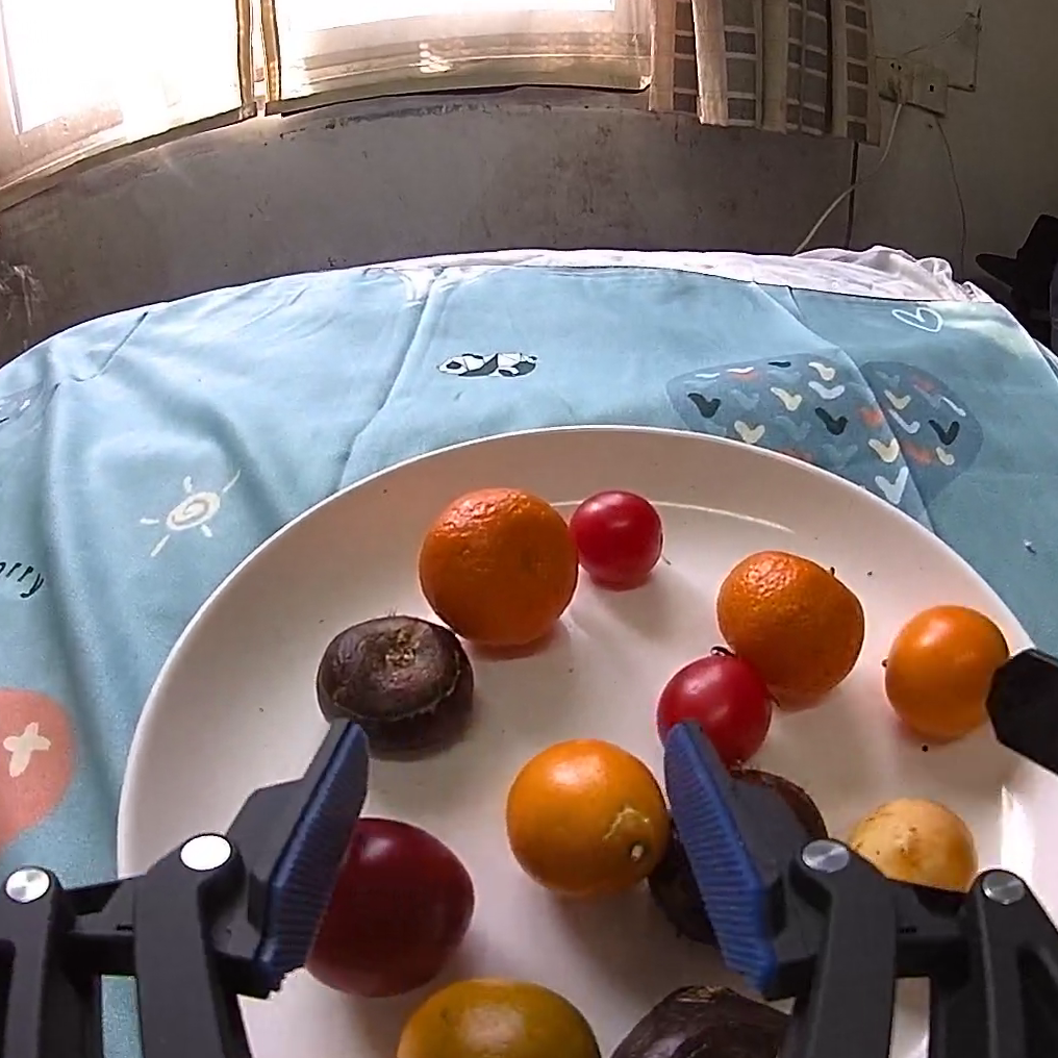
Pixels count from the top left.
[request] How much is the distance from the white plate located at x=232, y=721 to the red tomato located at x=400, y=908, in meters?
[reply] Approximately 0.082 m.
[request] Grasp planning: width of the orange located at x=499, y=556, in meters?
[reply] Approximately 0.044 m.
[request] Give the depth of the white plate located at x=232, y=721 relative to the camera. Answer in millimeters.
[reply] Approximately 163 mm.
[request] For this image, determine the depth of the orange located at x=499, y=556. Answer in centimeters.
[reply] Approximately 17.5 cm.
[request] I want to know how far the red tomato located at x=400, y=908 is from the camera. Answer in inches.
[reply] Approximately 4.3 in.
